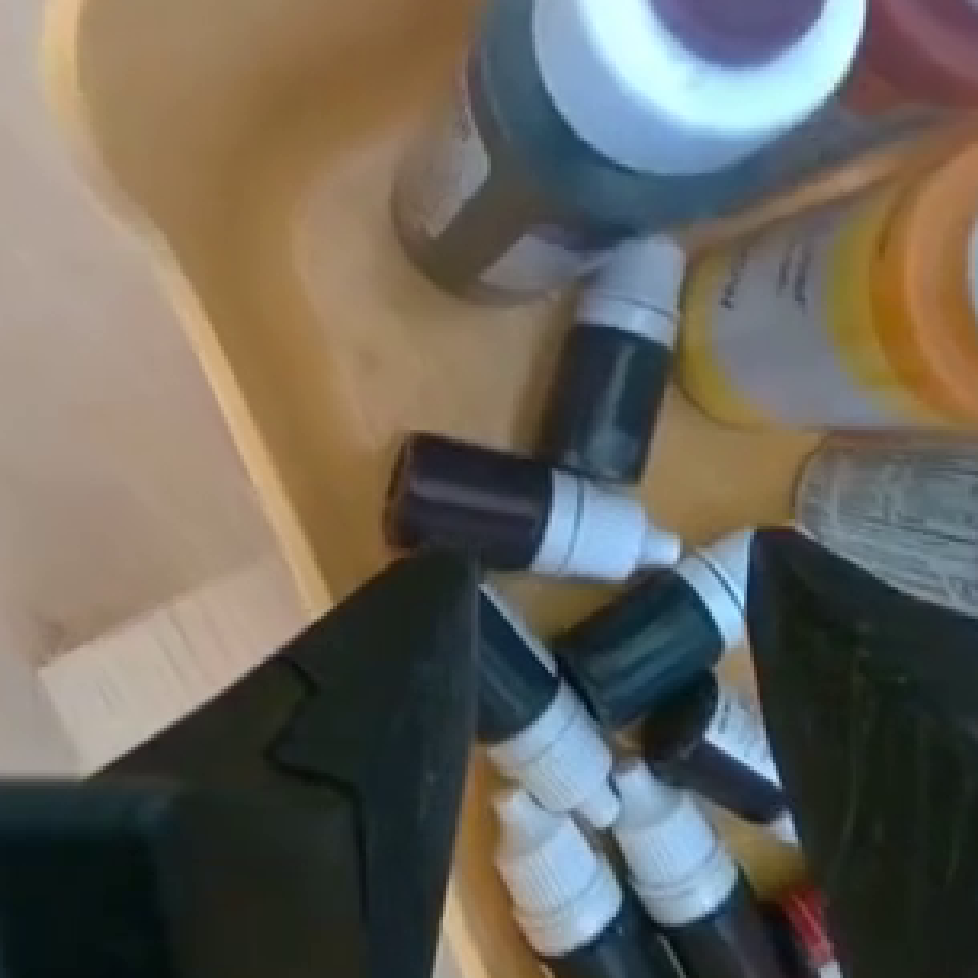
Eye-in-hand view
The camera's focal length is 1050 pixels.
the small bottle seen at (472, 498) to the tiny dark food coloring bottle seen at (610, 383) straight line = 0.03 meters.
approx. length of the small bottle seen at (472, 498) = 0.05 meters.
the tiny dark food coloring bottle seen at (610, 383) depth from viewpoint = 0.18 meters.
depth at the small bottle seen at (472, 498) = 0.17 meters.
